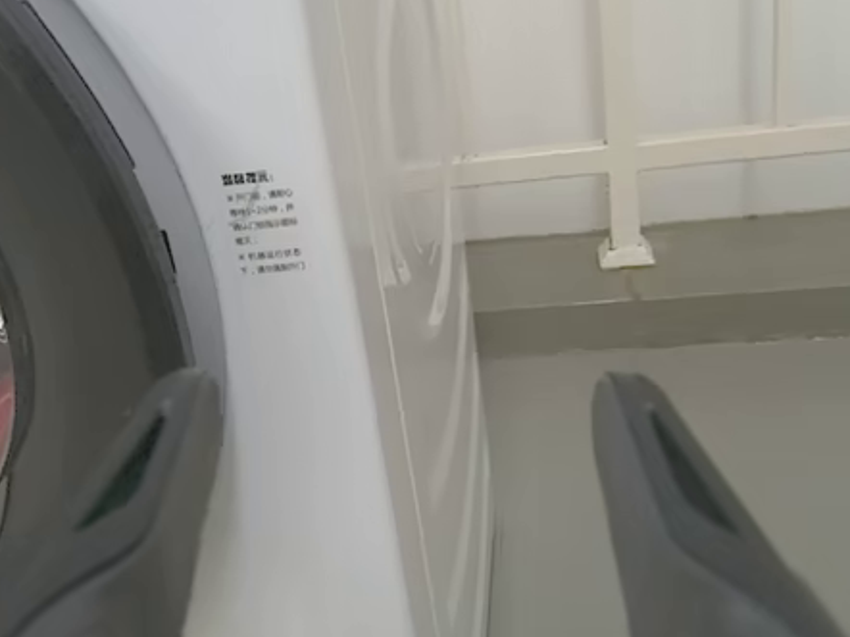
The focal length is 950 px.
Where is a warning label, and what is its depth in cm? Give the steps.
Position in the image: (262, 210)
Edges: (256, 170), (270, 273)
Apparent size = sqrt((270 - 256)^2 + (273 - 170)^2) = 104 px
Physical size: about 4.4 cm
Depth = focal length * physical size / apparent size = 950 * 4.4 / 104 = 40.2 cm
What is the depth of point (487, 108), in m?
1.368
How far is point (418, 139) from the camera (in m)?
0.609
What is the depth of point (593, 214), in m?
1.410
